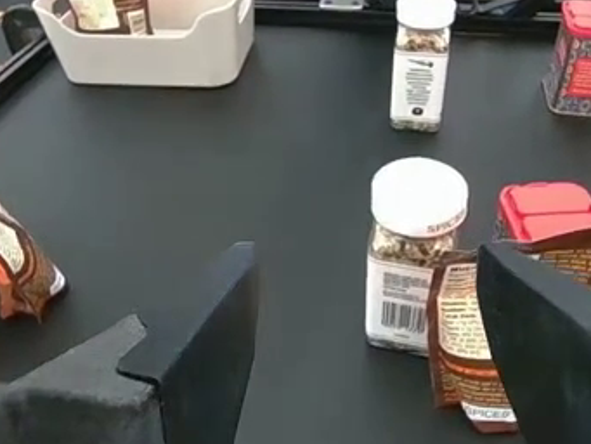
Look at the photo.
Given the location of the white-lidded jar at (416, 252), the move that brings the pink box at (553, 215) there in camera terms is 0.072 meters to the left, 0.016 meters down and 0.018 meters back.
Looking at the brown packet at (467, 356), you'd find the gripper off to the left in this shot.
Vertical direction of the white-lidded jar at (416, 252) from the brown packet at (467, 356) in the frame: up
